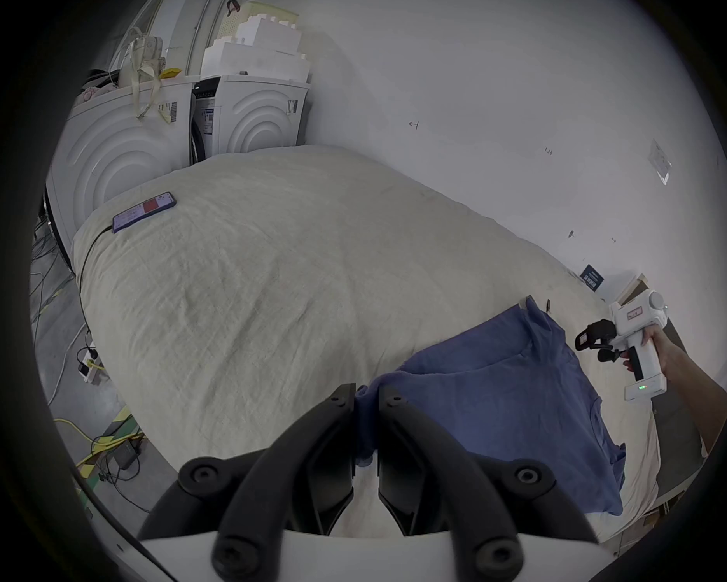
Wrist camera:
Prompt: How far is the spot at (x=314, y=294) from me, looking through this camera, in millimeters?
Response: Around 297 mm

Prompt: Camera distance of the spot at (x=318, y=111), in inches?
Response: Around 39.2 in

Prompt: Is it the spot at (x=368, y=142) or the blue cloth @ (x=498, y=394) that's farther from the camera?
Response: The spot at (x=368, y=142)

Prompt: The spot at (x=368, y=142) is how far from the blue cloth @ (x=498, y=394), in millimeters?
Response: Around 1222 mm

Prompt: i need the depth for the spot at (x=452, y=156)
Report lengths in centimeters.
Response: Around 88.5 cm

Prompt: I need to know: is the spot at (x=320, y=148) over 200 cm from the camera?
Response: No

